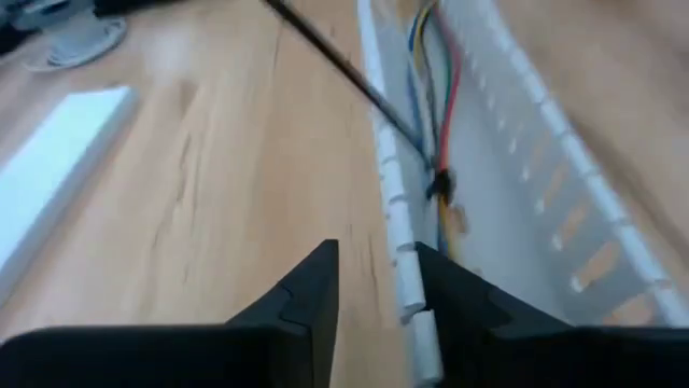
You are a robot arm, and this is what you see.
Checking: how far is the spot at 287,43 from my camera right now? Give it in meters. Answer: Close to 0.227 m.
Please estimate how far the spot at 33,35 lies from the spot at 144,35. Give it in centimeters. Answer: About 13.9 cm apart.
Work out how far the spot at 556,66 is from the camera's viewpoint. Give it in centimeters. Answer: Depth: 16.9 cm.
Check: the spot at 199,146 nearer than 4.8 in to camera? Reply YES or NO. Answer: NO
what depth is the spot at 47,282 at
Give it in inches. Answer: It's about 5.6 in away.
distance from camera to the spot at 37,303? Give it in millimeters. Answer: Maybe 138 mm.
